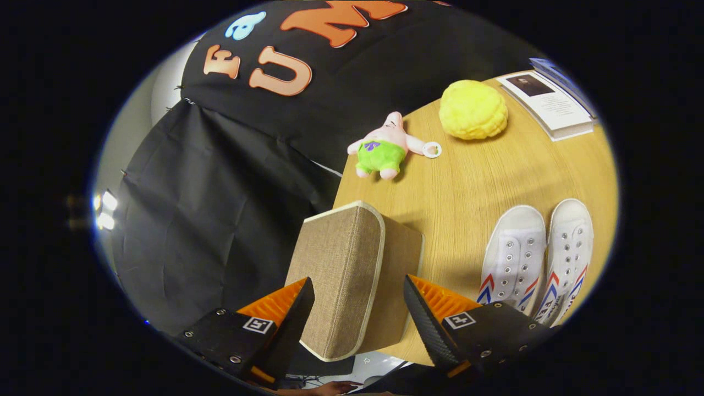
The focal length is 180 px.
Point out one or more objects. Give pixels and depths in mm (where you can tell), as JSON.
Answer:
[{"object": "storage box", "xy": [352, 275]}, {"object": "small white ring", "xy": [432, 149]}, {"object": "pink plush toy", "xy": [385, 146], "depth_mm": 472}, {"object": "wooden table", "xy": [484, 181], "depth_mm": 289}, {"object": "yellow puffy ball", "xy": [473, 108], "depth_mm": 258}]

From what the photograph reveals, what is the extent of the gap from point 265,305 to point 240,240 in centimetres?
89.2

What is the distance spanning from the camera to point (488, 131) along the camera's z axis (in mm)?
273

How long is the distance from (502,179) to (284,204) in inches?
38.93

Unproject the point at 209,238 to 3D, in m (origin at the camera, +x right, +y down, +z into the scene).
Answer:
(-0.755, 0.199, 0.686)

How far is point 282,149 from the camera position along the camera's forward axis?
3.293ft

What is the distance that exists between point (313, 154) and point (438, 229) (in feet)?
3.21

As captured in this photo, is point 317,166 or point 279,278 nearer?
point 279,278

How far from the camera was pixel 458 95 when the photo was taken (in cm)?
27.5

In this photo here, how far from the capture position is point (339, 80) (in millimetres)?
588

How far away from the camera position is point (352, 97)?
67.8 cm

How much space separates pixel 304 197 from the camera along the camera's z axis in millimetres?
1054

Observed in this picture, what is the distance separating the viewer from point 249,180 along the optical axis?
2.881 ft

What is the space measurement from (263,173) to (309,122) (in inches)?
16.79

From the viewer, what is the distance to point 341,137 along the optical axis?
0.94m

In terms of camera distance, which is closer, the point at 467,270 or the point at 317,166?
the point at 467,270

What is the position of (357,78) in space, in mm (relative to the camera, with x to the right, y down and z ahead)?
(5, -600, 567)

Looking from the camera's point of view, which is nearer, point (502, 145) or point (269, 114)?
point (502, 145)
